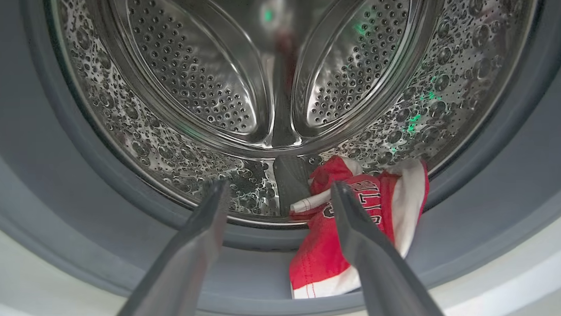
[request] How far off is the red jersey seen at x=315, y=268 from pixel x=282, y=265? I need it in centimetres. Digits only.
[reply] 2.6
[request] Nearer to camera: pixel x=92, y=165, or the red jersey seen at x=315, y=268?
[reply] pixel x=92, y=165
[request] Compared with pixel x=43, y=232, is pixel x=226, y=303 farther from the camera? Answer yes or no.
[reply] yes
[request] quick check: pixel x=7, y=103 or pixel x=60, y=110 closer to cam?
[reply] pixel x=7, y=103
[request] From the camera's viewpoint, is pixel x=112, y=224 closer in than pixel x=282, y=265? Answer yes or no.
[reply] yes
